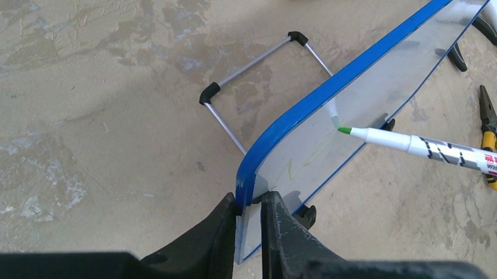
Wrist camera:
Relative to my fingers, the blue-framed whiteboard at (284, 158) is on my right.
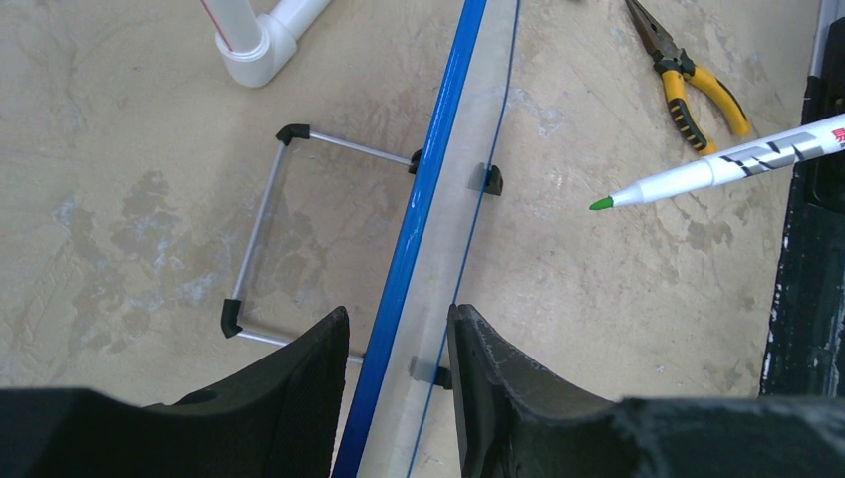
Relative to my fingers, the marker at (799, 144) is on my right.
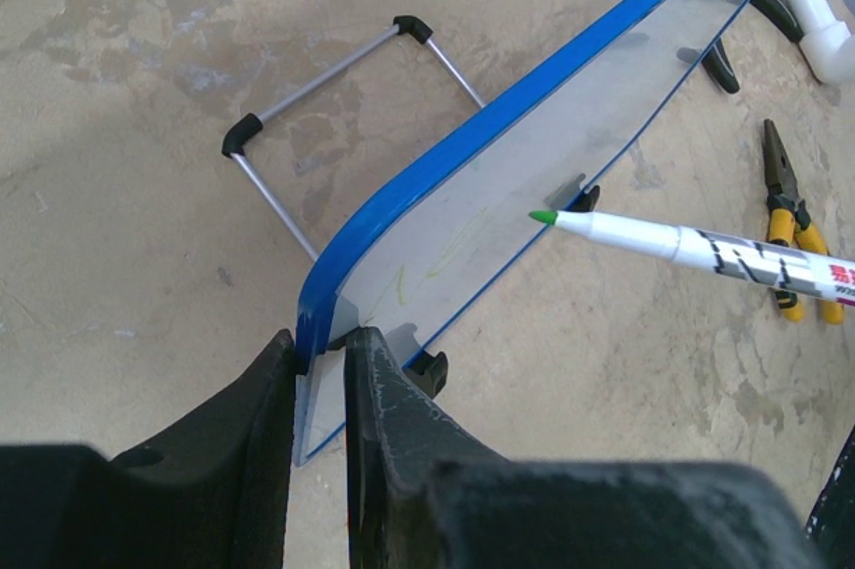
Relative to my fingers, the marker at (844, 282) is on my right.
